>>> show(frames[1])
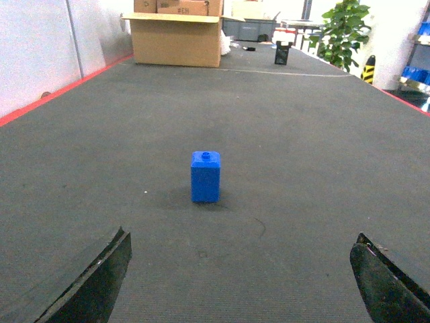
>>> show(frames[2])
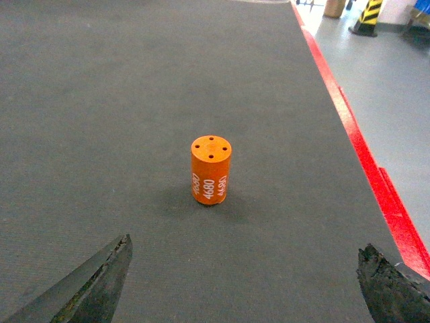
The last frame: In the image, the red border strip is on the right.
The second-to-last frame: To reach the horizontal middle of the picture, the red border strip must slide right.
